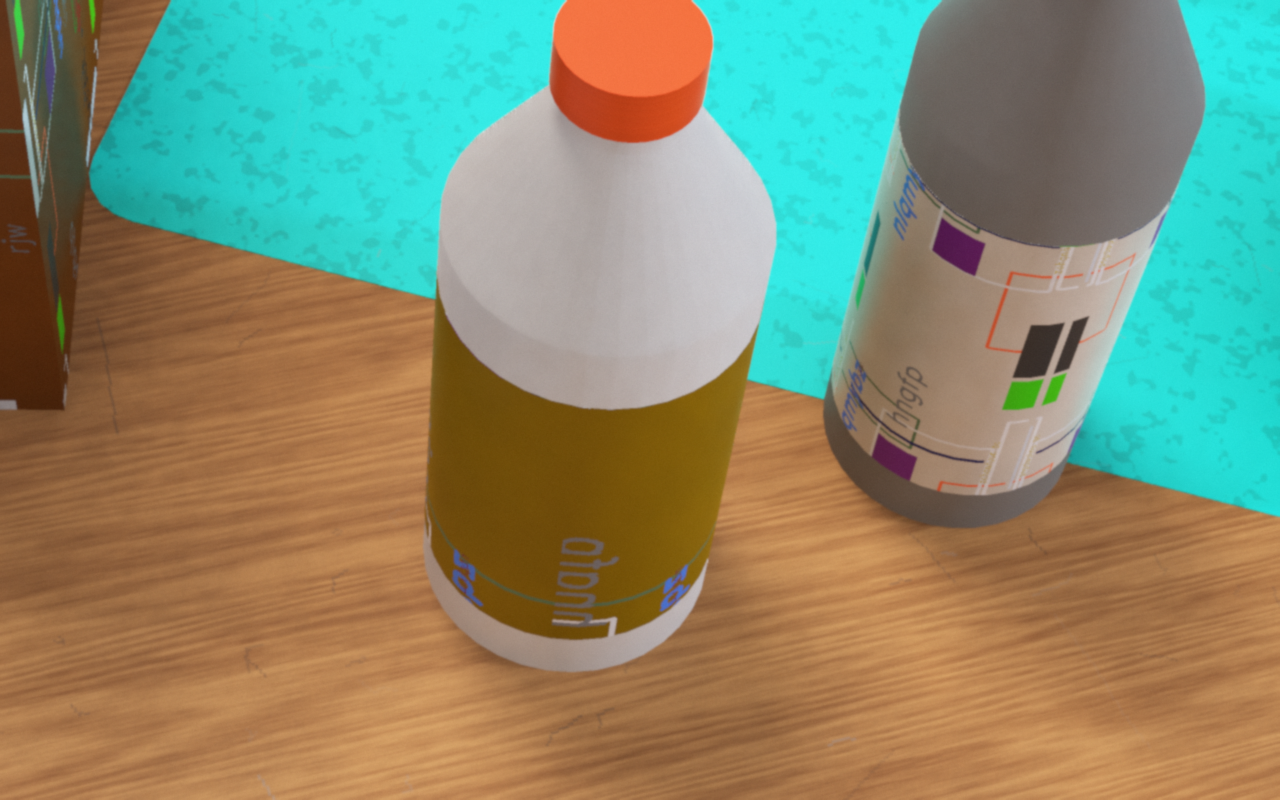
Camera-to-spot at 813,135 range? Give it in inches. Roughly is fine. Answer in JSON.
=> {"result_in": 29}
camera to the spot at 1031,725 distance pls
Give it in inches. Roughly is fine. Answer in JSON.
=> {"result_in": 25}
From this vantage point, how far off is the bottle near 592,345? Give it in inches. Roughly is fine. Answer in JSON.
=> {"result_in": 20}
whats closer to the camera the spot at 466,586 or the spot at 589,103
Answer in JSON.
=> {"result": "spot at 589,103"}
I'd like the distance from the camera to the spot at 73,302. Give it in inches. Roughly is fine. Answer in JSON.
=> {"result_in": 26}
Tell me the distance from the viewpoint to the spot at 571,386. Give it in inches. Roughly is fine. Answer in JSON.
=> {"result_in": 21}
Depth to the spot at 963,355, please. Give it in inches. Roughly is fine. Answer in JSON.
=> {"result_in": 24}
